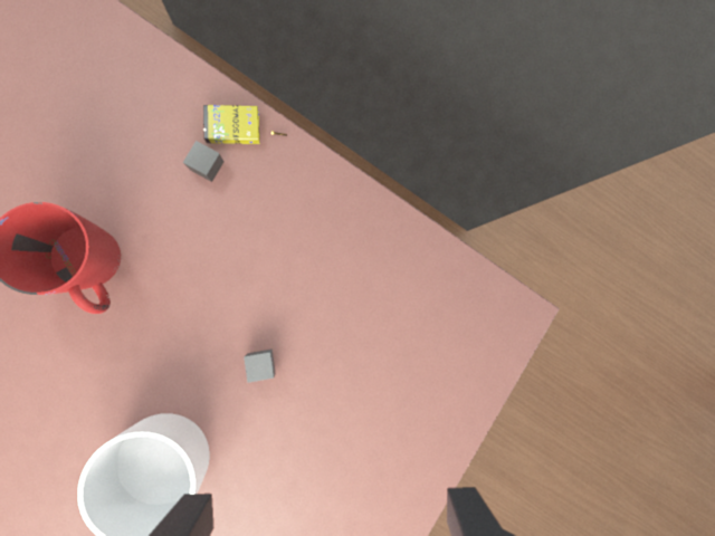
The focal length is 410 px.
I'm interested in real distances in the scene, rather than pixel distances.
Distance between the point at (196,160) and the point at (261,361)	23.0cm
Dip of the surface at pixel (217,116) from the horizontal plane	0°
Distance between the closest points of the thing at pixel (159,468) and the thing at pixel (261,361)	7.5cm
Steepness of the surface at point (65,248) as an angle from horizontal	0°
